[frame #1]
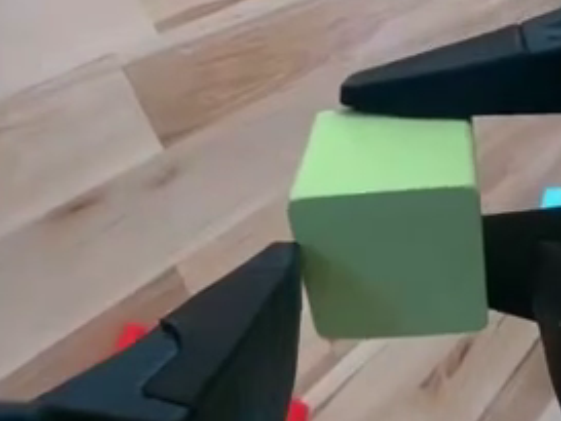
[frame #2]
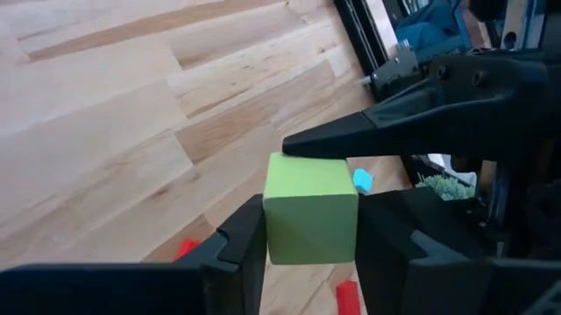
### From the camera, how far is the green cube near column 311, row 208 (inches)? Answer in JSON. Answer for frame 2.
{"answer_in": 3.5}

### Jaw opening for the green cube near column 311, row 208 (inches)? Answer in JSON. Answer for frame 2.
{"answer_in": 1.2}

